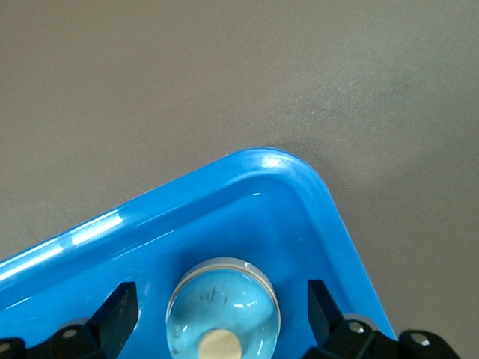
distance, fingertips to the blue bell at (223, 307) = 1.0 in
